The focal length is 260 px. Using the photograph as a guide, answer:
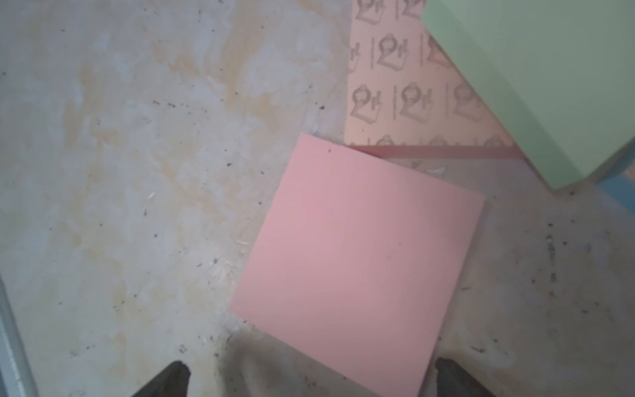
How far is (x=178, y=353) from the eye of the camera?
0.109m

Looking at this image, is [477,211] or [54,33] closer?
[477,211]

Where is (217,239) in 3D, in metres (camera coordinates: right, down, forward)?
(-0.047, 0.018, 0.117)

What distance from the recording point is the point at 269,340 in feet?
0.341

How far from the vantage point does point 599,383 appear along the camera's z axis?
0.276 ft

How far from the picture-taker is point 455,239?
0.317ft

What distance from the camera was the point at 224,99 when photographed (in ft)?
0.433

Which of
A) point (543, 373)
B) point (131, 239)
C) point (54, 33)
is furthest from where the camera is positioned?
point (54, 33)

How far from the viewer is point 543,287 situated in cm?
9.3

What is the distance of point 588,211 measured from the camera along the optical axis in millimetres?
96

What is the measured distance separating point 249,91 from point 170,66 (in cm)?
5.0

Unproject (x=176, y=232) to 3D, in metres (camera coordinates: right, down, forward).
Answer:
(-0.068, 0.016, 0.121)

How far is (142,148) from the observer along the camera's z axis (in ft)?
0.441

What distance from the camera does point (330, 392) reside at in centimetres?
9.6

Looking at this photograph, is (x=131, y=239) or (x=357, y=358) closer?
(x=357, y=358)

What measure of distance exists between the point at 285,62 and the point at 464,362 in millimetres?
143

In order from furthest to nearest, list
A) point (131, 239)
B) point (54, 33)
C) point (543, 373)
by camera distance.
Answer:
point (54, 33) → point (131, 239) → point (543, 373)

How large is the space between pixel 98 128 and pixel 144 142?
0.032 metres

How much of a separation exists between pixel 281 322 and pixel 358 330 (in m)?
0.030

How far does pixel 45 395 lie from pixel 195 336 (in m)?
0.082

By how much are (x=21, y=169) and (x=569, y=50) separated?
0.850ft

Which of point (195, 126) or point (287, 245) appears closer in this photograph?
point (287, 245)

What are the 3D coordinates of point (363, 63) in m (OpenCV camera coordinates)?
(0.019, -0.053, 0.113)
